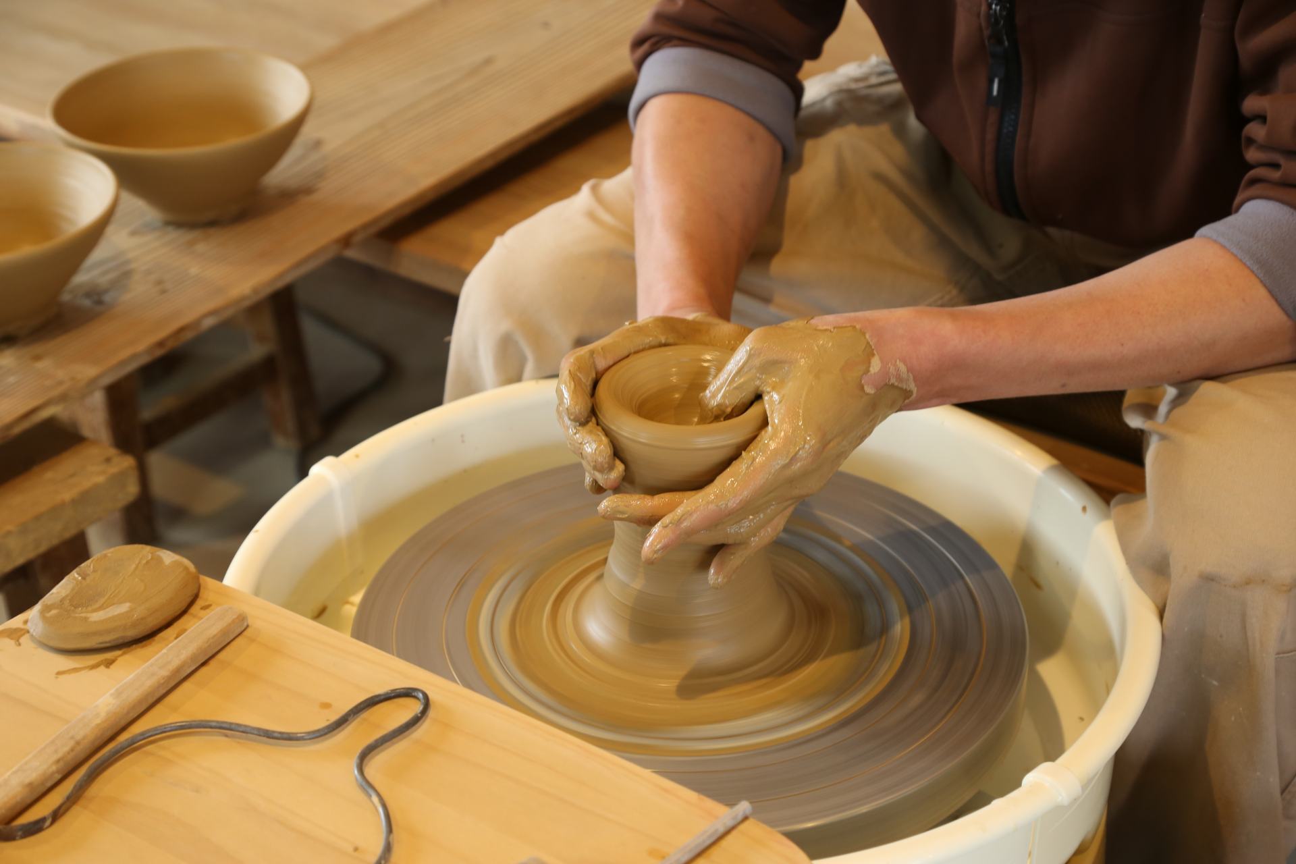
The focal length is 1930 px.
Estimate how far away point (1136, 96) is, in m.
1.008
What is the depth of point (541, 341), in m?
1.073
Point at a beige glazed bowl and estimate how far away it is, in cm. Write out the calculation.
Position in the image: (187, 126)
Edge pixels: (55, 126), (301, 123)
Size in pixels = √((301 − 55)² + (126 − 123)²) = 246 px
True size ≈ 16.6 cm
Depth = focal length × true size / size in pixels = 1930 × 16.6 / 246 = 130.2 cm
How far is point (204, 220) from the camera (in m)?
1.247
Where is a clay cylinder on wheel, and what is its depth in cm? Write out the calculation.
Position in the image: (680, 576)
Edge pixels: (659, 349), (692, 672)
Size in pixels = √((692 − 659)² + (672 − 349)²) = 325 px
True size ≈ 14.9 cm
Depth = focal length × true size / size in pixels = 1930 × 14.9 / 325 = 88.5 cm
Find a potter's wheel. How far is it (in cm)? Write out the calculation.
Position in the image: (731, 731)
Edge pixels: (368, 591), (1016, 705)
Size in pixels = √((1016 − 368)² + (705 − 591)²) = 658 px
True size ≈ 30.8 cm
Depth = focal length × true size / size in pixels = 1930 × 30.8 / 658 = 90.3 cm
